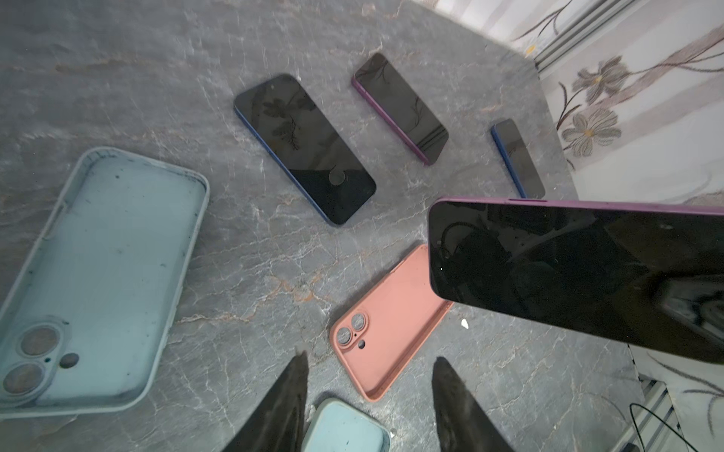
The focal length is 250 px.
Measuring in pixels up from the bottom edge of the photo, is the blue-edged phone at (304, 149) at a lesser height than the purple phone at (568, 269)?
no
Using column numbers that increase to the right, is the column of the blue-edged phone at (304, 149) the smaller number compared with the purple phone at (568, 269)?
yes
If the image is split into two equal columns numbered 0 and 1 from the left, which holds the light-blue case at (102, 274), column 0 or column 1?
column 0
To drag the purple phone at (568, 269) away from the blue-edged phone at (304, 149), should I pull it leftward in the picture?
no
